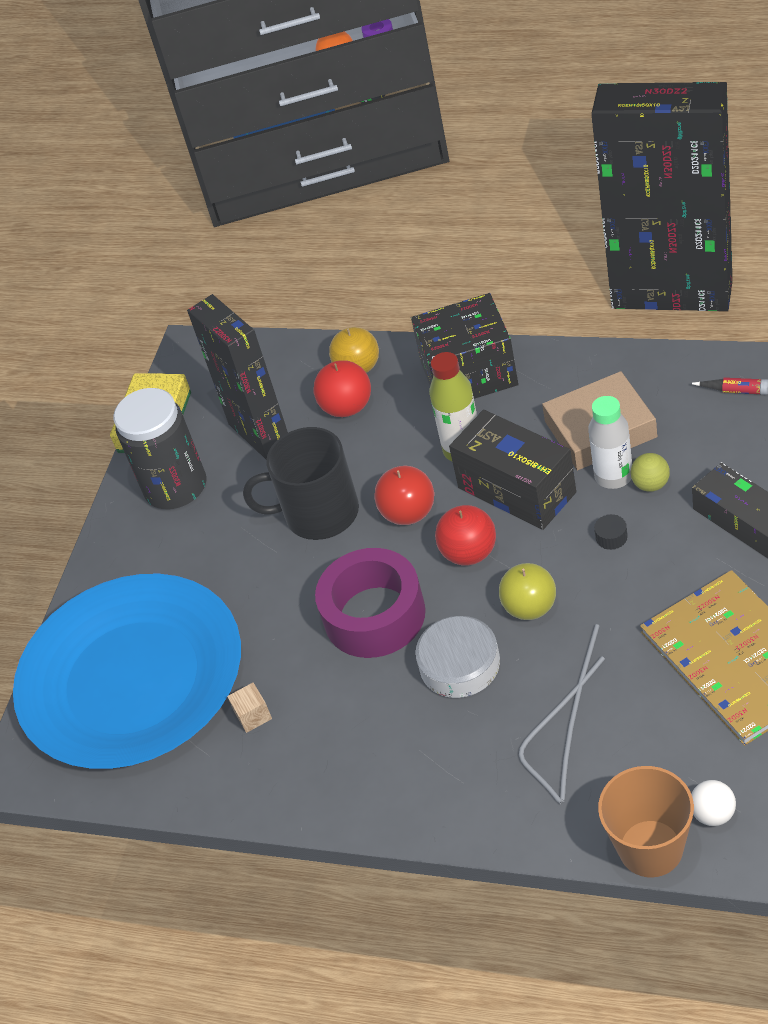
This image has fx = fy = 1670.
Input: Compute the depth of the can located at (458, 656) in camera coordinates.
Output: 172 cm
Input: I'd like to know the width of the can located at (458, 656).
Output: 8 cm
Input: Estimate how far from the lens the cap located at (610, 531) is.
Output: 181 cm
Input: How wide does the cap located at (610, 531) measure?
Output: 3 cm
